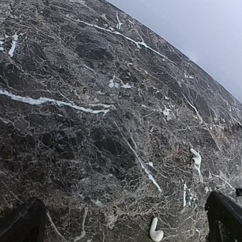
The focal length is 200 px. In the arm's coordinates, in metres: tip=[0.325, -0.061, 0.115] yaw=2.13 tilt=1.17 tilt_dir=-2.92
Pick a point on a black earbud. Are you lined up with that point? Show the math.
Black earbud: at (239, 193)
Where the gripper would land if lowered vertically: (57, 214)
Gap right in the image ~ 0.409 m
Gap up in the image ~ 0.043 m
Image right, in the arm's axes = (cos(yaw), sin(yaw)) = (cos(2.13), sin(2.13)) = (-0.531, 0.848)
Image up, in the arm's axes = (-sin(yaw), cos(yaw)) = (-0.848, -0.531)
Move = gap right * image right + gap up * image up = 0.409 * (-0.531, 0.848) + 0.043 * (-0.848, -0.531) = (-0.254, 0.324) m
New position = tip + move = (0.325, -0.061) + (-0.254, 0.324) = (0.071, 0.263) m
Length of the move = sqrt((-0.254)**2 + 0.324**2) = 0.412 m
Lined up (within 0.02 m)? 0.412 >= 0.02, so no
